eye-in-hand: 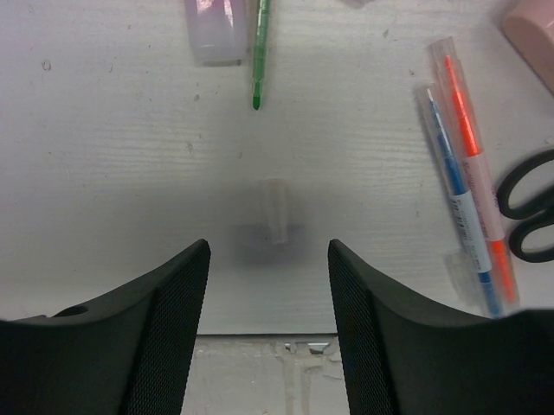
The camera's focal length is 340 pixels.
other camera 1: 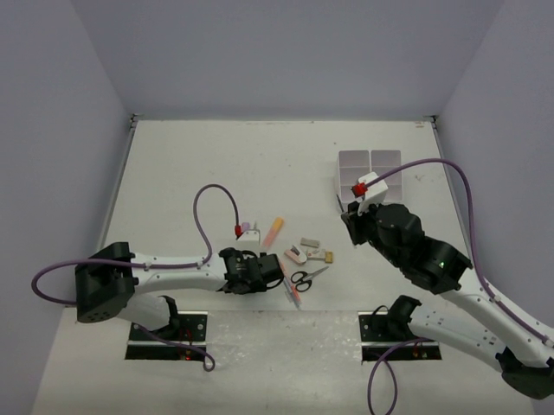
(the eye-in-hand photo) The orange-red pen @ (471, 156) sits 15.4 centimetres from the camera.
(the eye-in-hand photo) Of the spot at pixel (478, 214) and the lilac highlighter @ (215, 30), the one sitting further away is the spot at pixel (478, 214).
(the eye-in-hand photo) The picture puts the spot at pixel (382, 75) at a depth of 14.7 centimetres.
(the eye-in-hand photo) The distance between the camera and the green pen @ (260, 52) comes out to 14.0 centimetres.
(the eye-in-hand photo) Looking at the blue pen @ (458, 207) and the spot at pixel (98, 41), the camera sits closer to the spot at pixel (98, 41).
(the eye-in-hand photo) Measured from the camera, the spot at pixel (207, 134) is 15.5 centimetres away.
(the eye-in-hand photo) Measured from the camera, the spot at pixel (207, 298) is 18.7 centimetres away.
